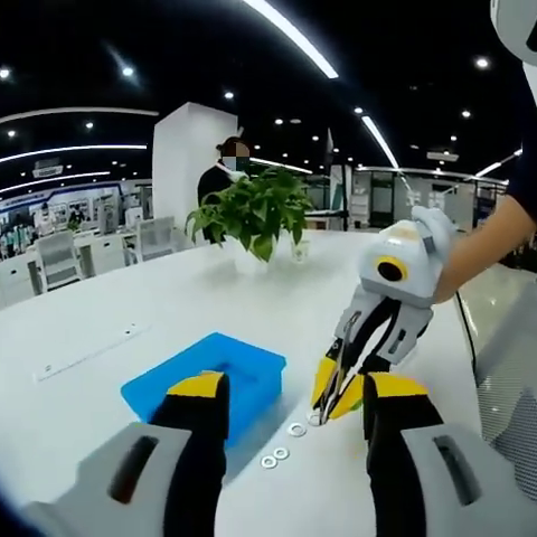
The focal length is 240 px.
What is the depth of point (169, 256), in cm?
102.9
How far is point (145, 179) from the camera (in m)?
4.888
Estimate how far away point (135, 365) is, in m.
0.288
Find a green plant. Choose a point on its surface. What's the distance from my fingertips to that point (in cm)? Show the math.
Where the fingertips would meet: pixel (301, 380), depth ≈ 11.6 cm
Green plant: pixel (251, 212), depth ≈ 63.4 cm
Forward = object depth - fingertip depth = 63.4 - 11.6 = 51.8 cm
Right of the fingertips ≈ -12.4 cm
Down from the fingertips ≈ -21.8 cm
Straight-line distance = √(forward² + right² + down²) = √(51.8² + (-12.4)² + (-21.8)²) = 57.6 cm
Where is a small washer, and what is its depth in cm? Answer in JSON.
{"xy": [281, 453], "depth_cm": 18.1}
